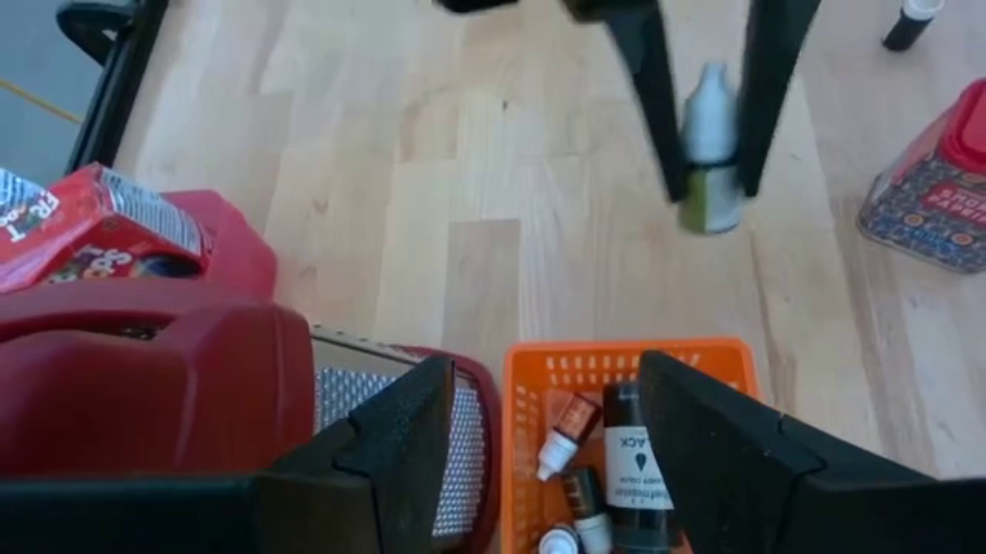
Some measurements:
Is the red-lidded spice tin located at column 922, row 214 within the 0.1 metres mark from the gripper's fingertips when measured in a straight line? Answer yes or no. no
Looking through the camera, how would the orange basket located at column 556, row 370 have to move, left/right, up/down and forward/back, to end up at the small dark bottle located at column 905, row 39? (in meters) right: 0.228 metres, up: 0.199 metres and forward: 0.057 metres
